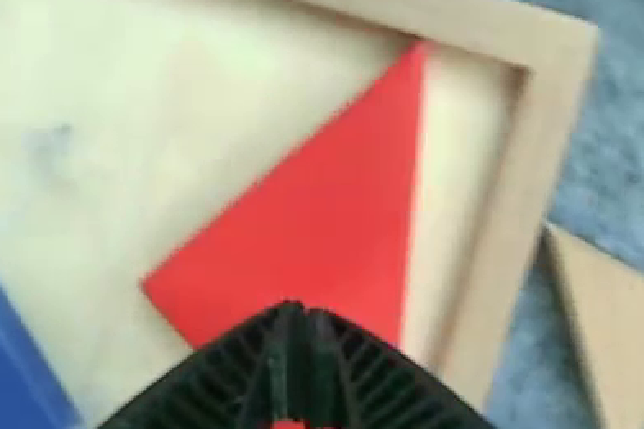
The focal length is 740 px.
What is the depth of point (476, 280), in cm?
13.3
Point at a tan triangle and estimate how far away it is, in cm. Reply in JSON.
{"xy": [623, 331], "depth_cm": 13.2}
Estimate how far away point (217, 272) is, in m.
0.134
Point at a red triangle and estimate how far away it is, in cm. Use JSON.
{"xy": [318, 225], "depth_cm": 13.1}
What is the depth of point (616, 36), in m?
0.134
